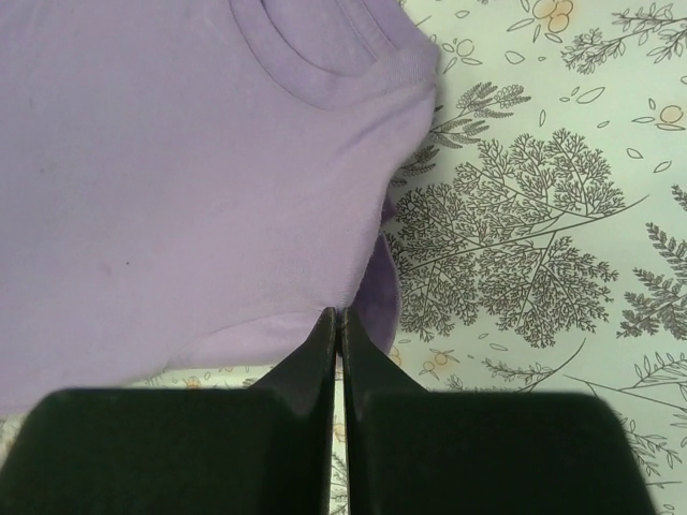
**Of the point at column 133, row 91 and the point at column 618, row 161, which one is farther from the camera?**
the point at column 133, row 91

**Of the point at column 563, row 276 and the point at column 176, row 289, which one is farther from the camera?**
the point at column 176, row 289

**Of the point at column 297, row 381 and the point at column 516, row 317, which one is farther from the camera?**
the point at column 516, row 317

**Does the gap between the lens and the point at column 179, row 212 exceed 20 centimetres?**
yep

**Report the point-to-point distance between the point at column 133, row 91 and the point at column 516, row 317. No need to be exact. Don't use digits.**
thirty-one centimetres

